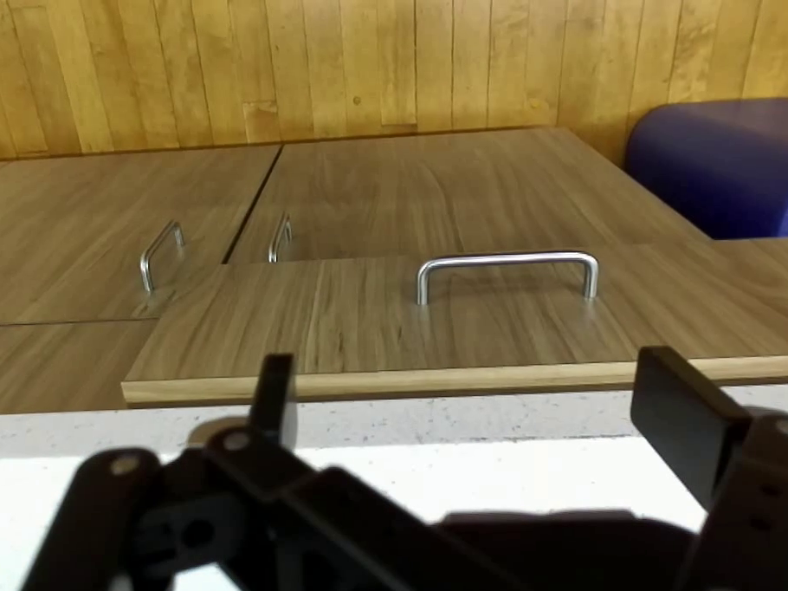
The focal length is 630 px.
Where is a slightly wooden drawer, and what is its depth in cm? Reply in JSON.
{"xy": [507, 189], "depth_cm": 71.6}
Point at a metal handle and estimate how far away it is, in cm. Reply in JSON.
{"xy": [545, 256], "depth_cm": 37.4}
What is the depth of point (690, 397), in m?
0.13
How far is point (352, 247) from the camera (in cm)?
59.7
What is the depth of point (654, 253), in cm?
44.2
